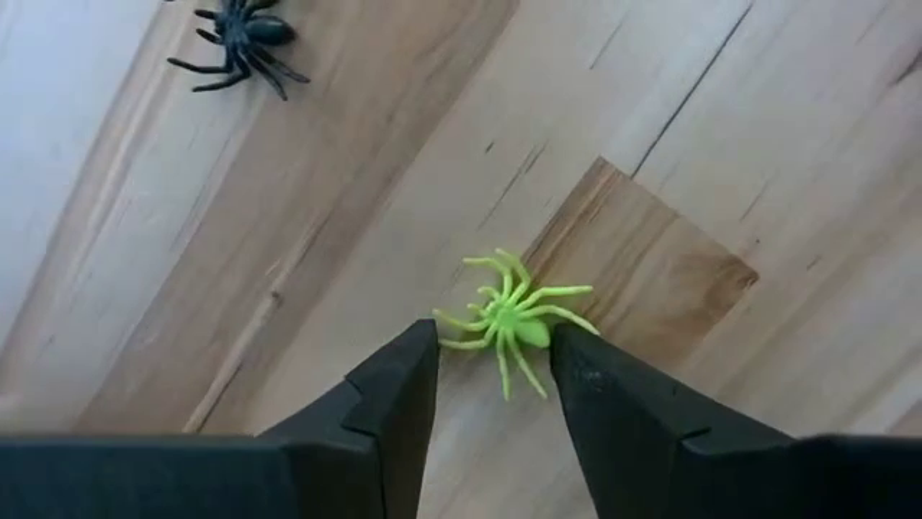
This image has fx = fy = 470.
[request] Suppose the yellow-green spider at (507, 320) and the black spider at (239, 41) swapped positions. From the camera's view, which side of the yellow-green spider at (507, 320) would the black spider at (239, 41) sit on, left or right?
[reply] right
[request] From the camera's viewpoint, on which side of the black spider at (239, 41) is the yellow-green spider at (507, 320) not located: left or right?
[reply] left
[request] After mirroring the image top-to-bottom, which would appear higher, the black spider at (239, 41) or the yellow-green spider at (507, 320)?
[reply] the yellow-green spider
